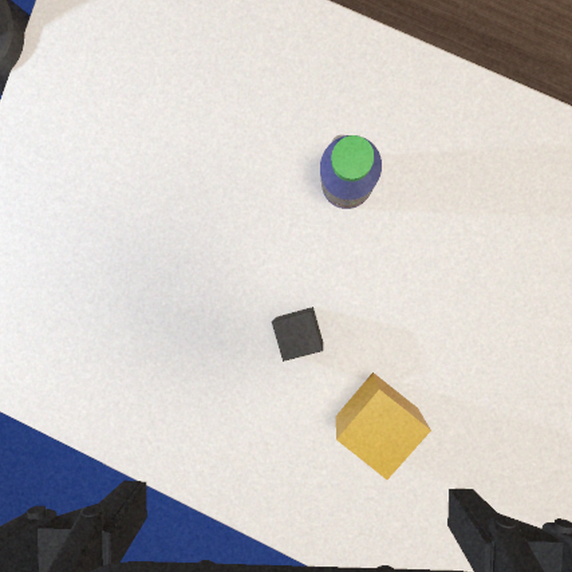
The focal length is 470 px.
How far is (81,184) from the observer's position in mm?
476

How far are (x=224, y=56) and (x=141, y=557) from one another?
145.4 centimetres

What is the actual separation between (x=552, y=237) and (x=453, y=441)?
0.702 ft

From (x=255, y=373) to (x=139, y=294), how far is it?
0.467ft

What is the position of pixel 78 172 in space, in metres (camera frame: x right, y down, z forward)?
(-0.209, -0.114, 0.476)

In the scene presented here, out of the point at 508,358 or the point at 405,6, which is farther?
the point at 405,6

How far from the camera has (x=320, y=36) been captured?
1.465 feet

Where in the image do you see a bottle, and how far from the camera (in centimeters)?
(350, 170), 33.9 centimeters

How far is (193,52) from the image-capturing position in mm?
458

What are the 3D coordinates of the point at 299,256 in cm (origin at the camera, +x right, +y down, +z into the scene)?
(1.3, -2.8, 45.9)

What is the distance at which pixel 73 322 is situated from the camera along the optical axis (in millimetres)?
485

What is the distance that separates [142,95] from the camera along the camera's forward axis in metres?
0.47

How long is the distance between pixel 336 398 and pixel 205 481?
0.539 ft

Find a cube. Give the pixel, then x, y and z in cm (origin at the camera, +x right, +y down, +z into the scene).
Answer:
(298, 334), at (1.1, 4.4, 42.4)

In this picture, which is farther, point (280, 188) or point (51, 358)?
point (51, 358)

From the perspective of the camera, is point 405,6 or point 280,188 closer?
point 280,188

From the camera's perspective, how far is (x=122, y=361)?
1.580ft

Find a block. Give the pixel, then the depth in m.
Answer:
[381,426], 0.397 m

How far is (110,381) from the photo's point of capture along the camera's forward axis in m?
0.48

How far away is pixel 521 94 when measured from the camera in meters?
0.43
